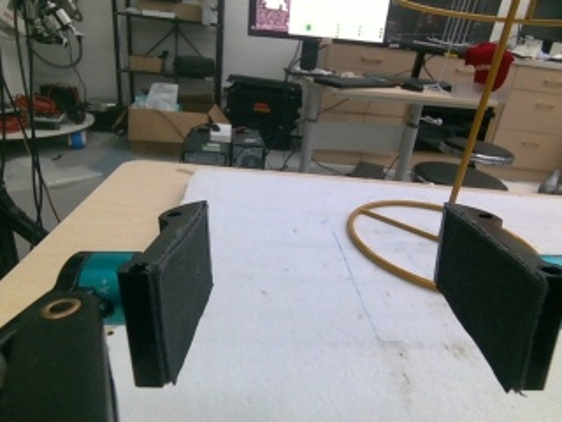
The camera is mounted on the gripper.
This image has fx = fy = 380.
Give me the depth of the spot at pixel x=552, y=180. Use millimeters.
around 2740 millimeters

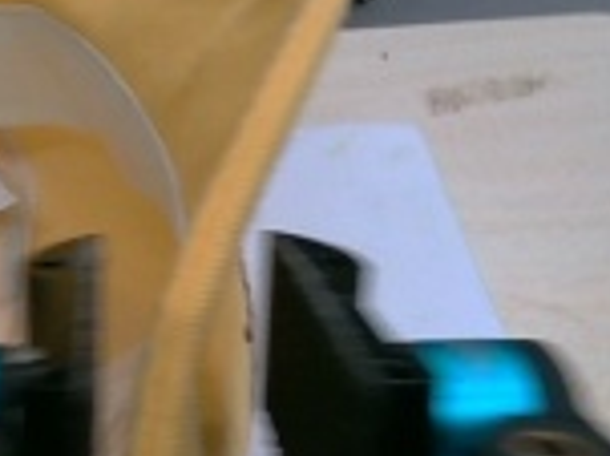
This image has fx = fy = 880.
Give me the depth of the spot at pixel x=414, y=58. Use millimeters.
around 332 millimeters

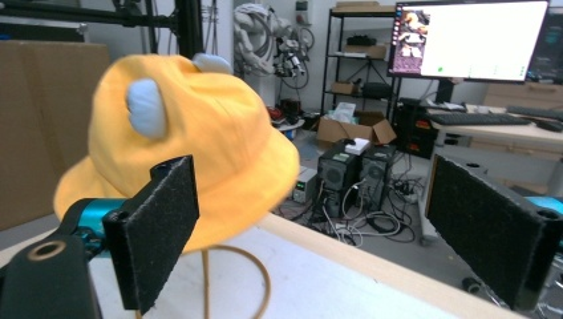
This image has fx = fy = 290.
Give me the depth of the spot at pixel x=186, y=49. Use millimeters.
around 1190 millimeters

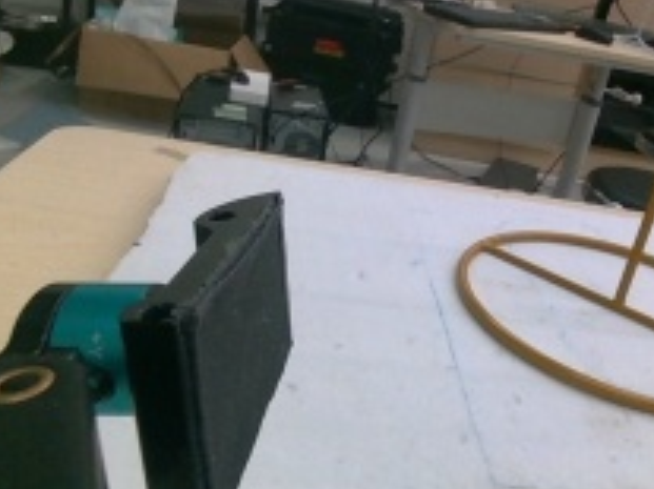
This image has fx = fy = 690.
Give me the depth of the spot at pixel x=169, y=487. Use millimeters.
around 81 millimeters

